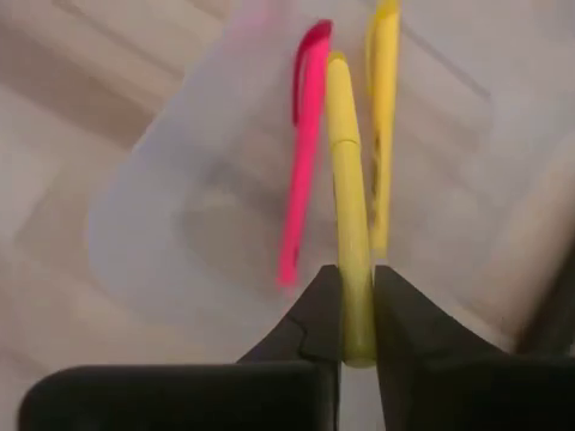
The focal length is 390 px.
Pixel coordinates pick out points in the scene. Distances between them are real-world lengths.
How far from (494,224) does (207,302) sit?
17.6 centimetres

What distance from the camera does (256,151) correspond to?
0.217 meters

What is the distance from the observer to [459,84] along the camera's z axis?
8.94 inches

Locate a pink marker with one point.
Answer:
[301, 144]

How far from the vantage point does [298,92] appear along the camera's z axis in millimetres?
217

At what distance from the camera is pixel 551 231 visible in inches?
9.17

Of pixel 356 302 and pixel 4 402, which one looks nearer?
pixel 356 302

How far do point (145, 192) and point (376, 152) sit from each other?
0.128 m

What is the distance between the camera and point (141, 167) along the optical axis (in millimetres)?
212

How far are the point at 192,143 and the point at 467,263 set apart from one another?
0.175 metres

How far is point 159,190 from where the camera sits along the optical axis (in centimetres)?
21.3

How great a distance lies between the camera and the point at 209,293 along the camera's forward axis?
0.707 feet

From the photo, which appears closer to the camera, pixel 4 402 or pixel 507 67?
pixel 4 402

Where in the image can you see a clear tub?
(176, 180)

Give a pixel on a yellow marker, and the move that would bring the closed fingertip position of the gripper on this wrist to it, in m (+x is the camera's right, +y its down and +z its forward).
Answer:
(345,180), offset (-0.002, -0.029, 0.002)

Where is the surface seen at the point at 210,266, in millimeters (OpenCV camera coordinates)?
(-42, 28, 215)

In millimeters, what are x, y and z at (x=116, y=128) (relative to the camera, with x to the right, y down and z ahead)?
(-89, -46, 211)

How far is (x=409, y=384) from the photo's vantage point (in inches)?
2.58

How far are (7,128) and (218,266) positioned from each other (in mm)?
127

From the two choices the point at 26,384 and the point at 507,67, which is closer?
the point at 26,384
